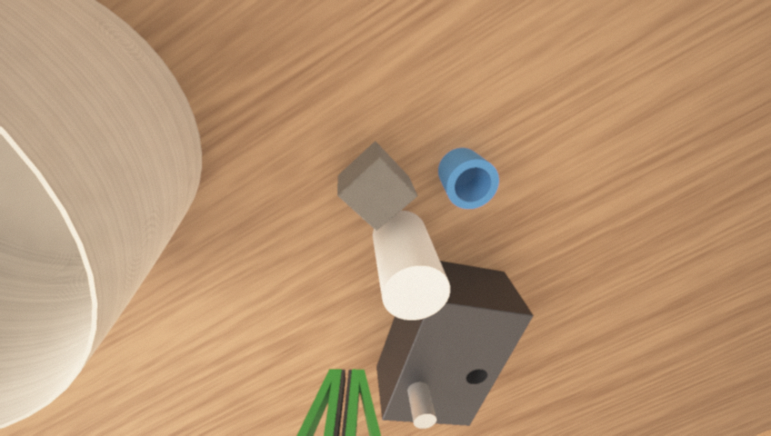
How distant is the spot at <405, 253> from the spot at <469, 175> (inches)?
2.8 inches
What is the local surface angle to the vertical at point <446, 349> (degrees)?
90°
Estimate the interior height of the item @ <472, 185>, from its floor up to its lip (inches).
0.9 inches
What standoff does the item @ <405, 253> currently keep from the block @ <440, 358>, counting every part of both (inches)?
0.2 inches
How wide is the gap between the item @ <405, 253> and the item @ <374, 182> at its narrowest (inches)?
0.4 inches
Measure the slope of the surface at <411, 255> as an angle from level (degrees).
90°
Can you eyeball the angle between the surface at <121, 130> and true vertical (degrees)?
3°
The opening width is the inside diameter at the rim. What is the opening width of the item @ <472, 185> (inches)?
0.9 inches
